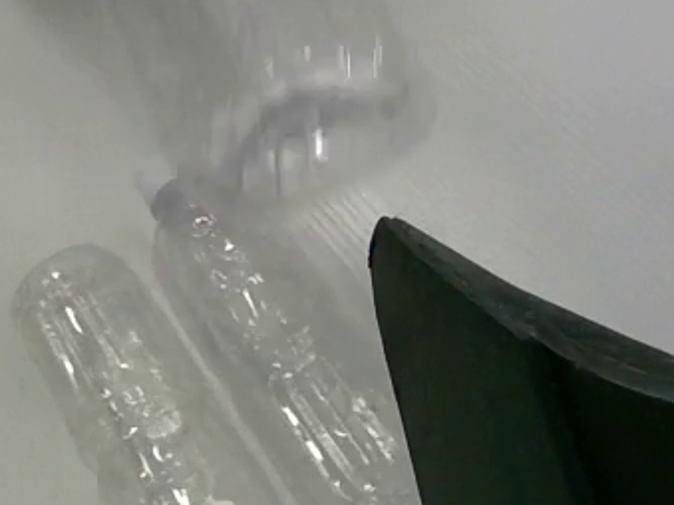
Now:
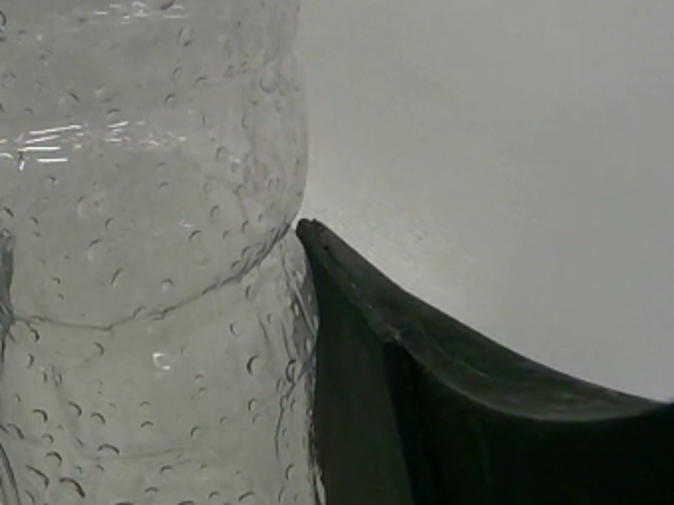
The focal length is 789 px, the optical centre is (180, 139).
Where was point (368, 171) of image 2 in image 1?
hidden
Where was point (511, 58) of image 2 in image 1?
[595, 218]
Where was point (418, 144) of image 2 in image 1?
hidden
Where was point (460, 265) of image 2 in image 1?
hidden
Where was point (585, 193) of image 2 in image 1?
hidden
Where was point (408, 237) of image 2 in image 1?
hidden
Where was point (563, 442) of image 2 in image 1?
on the gripper
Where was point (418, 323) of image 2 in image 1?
on the gripper
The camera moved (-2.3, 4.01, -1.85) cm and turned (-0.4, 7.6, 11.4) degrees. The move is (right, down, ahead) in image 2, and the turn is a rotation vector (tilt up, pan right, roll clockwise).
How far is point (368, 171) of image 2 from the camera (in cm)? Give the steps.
In image 1: hidden, so can't triangulate
Depth ≈ 38.8 cm
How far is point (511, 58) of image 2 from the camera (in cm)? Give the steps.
In image 1: (595, 218)
Lens distortion: small
Corrected for the turn = (595, 218) rotated by (0.4, -7.6, -11.4) degrees = (476, 139)
Parallax in y = 139 - 58 = 81 px
Pixels from centre = 139 - 139 = 0 px
Depth = (focal length · move down - pixels from centre · move ahead) / parallax = (789 · 4.01 - 0 · (-1.85)) / 81 = (3163.89 - 0) / 81 = 3163.89 / 81 = 39.1 cm
